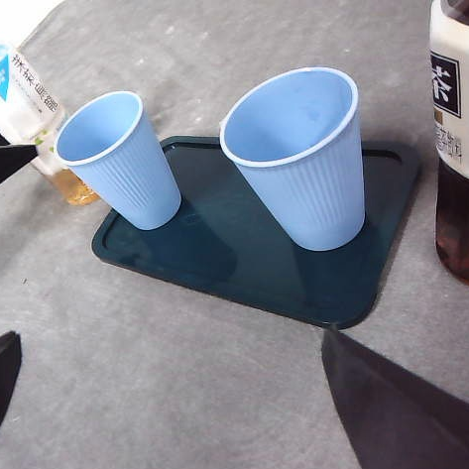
Prompt: When the bottle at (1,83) is moved to the dark tray at (224,248), does it go right or left in the photo?
A: left B: right
Response: B

Prompt: To get to the dark tray at (224,248), does the bottle need to travel up or down in the frame?
A: up B: down
Response: B

Prompt: If the gripper moves 10 centimetres forward, will its fingertips undershoot the bottle?
A: Yes B: No
Response: A

Prompt: Would a 10 centimetres forward shift leave the gripper's fingertips short of the dark tray at (224,248)?
A: Yes B: No
Response: A

